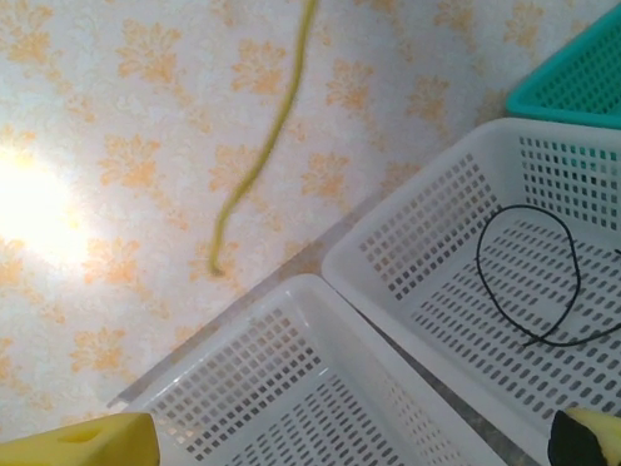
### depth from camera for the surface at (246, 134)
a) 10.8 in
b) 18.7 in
b

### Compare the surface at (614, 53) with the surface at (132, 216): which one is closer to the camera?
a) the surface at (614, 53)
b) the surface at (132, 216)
b

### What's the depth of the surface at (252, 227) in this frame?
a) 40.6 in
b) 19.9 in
b

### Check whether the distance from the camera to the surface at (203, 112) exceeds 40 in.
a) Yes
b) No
b

